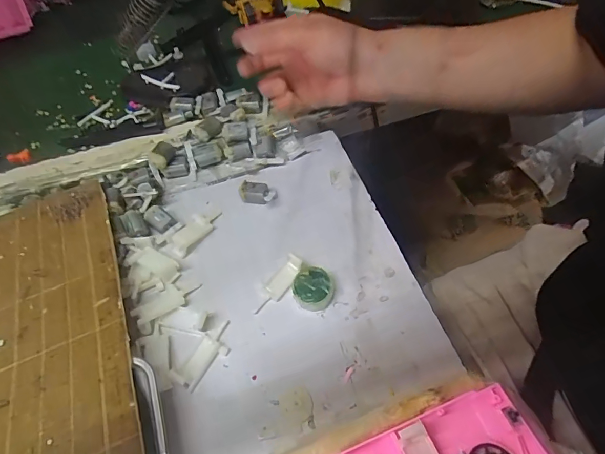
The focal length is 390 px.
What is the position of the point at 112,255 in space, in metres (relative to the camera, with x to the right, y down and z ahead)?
(-0.161, 0.024, 0.323)

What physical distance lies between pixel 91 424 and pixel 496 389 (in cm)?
24.6

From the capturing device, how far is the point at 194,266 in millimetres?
351

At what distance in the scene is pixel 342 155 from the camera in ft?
1.37

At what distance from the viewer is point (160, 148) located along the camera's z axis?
1.311 ft

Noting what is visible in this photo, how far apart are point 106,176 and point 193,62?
22.0 cm

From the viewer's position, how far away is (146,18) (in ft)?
1.36

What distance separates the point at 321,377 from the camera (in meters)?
0.29

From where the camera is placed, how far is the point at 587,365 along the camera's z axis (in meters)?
0.38

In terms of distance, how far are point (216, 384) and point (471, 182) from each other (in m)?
0.80

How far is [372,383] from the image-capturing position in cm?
29.0

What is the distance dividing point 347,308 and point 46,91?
0.48 metres

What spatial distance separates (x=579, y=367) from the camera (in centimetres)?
38.0

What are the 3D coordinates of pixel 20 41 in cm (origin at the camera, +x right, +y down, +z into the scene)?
(-44.3, -29.2, 59.1)

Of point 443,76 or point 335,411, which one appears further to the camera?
point 443,76

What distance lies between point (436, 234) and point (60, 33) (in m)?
0.88

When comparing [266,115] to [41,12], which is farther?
[41,12]

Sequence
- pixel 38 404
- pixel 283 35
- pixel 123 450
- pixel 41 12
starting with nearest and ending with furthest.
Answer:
pixel 123 450 < pixel 38 404 < pixel 283 35 < pixel 41 12

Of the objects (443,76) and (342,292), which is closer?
(342,292)

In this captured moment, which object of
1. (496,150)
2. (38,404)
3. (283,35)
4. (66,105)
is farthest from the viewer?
(496,150)

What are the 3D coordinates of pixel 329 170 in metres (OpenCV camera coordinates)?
(0.027, -0.058, 0.406)

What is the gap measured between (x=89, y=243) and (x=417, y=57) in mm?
331

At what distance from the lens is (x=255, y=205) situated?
15.26 inches
